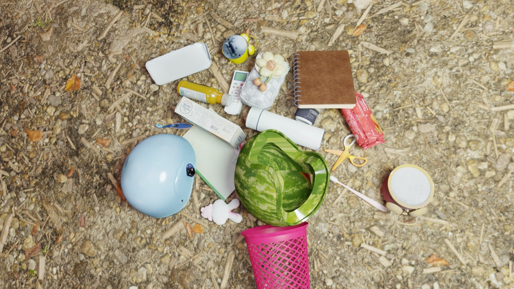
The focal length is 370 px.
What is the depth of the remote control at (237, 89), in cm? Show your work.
Edges: (242, 70), (231, 114)
Physical size parallel to the image plane: about 14.5 cm
Size in the image = sqrt((242 - 231)^2 + (114 - 70)^2) = 45 px
Depth = focal length * physical size / size in the image = 370 * 14.5 / 45 = 119.2 cm
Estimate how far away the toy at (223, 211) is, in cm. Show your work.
Edges: (200, 210), (238, 206)
Physical size parallel to the image plane: about 11.6 cm
Size in the image = sqrt((238 - 200)^2 + (210 - 206)^2) = 38 px
Depth = focal length * physical size / size in the image = 370 * 11.6 / 38 = 112.9 cm
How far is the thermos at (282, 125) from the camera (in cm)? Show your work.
Edges: (247, 115), (322, 140)
Physical size parallel to the image plane: about 23.3 cm
Size in the image = sqrt((322 - 247)^2 + (140 - 115)^2) = 79 px
Depth = focal length * physical size / size in the image = 370 * 23.3 / 79 = 109.1 cm
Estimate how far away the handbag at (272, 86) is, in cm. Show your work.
Edges: (277, 54), (252, 106)
Physical size parallel to the image plane: about 17.5 cm
Size in the image = sqrt((277 - 252)^2 + (106 - 54)^2) = 58 px
Depth = focal length * physical size / size in the image = 370 * 17.5 / 58 = 111.6 cm
